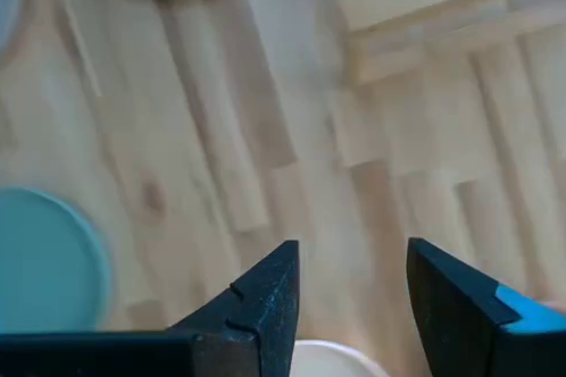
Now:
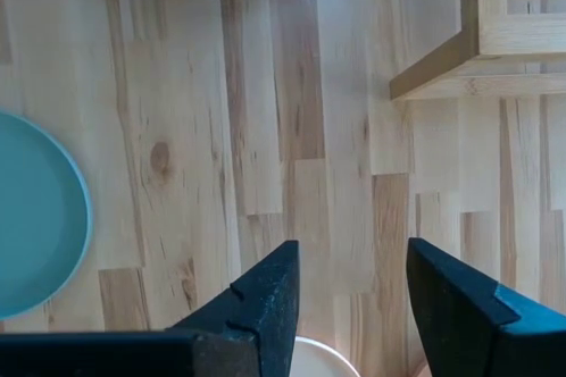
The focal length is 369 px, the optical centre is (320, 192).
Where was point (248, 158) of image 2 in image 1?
[225, 178]
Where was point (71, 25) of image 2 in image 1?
[52, 99]
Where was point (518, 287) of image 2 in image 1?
[542, 253]
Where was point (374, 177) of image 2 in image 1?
[351, 169]
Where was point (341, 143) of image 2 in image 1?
[310, 143]
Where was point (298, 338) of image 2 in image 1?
[313, 341]
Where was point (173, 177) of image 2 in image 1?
[166, 212]
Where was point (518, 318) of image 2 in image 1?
on the gripper
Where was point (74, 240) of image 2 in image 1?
[96, 283]
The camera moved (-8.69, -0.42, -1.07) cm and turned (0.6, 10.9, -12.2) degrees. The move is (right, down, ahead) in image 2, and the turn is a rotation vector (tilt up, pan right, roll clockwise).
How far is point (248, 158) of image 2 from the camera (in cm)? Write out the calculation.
Match in image 1: (225, 178)
Lens distortion: small
Corrected for the turn = (225, 178) rotated by (-0.6, -10.9, 12.2) degrees = (151, 152)
Parallax in x = 151 - 248 = -97 px
Pixels from centre = 151 - 320 = -169 px
Depth = (focal length * move right - pixels from centre * move ahead) / parallax = (369 * (-8.69) - (-169) * (-1.07)) / (-97) = (-3206.61 - 180.83) / (-97) = -3387.44 / (-97) = 34.9 cm
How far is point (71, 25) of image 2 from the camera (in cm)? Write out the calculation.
Match in image 1: (52, 99)
Lens distortion: small
Corrected for the turn = (52, 99) rotated by (-0.6, -10.9, 12.2) degrees = (-40, 15)
Parallax in x = -40 - 71 = -111 px
Pixels from centre = -40 - 320 = -360 px
Depth = (focal length * move right - pixels from centre * move ahead) / parallax = (369 * (-8.69) - (-360) * (-1.07)) / (-111) = (-3206.61 - 385.2) / (-111) = -3591.81 / (-111) = 32.4 cm
